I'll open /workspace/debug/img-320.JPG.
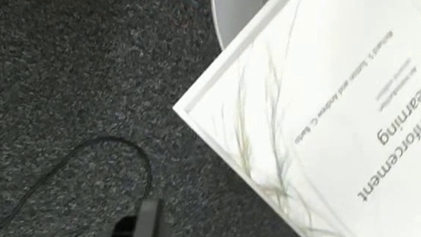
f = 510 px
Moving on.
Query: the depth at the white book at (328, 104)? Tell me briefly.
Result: Close to 36.7 cm.
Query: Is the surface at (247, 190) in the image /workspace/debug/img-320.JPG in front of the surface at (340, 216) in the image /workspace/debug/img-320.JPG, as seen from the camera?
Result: No
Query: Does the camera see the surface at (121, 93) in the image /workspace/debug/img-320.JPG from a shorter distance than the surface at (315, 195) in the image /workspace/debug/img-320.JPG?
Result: No
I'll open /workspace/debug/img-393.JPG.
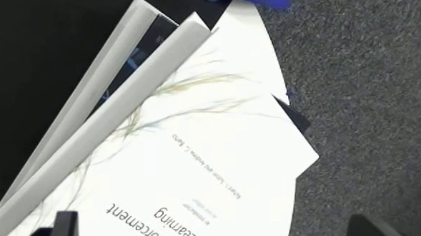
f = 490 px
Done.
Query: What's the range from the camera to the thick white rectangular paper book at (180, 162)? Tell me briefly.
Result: 38.8 cm from the camera.
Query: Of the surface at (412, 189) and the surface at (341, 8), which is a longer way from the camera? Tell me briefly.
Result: The surface at (412, 189), I'd say.
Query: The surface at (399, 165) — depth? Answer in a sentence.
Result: That's 205.6 cm.
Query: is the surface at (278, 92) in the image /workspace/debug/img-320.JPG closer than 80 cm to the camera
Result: Yes
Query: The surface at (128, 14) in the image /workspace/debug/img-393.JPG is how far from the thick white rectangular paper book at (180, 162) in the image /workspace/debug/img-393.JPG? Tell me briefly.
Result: ~12.7 cm
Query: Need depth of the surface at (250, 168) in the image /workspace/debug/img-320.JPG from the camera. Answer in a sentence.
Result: The surface at (250, 168) in the image /workspace/debug/img-320.JPG sits about 35.0 cm away.
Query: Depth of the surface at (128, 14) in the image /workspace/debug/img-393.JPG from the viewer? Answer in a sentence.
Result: I'd say 40.0 cm.
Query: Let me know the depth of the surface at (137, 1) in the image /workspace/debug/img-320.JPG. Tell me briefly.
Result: Looks like 107.1 cm.
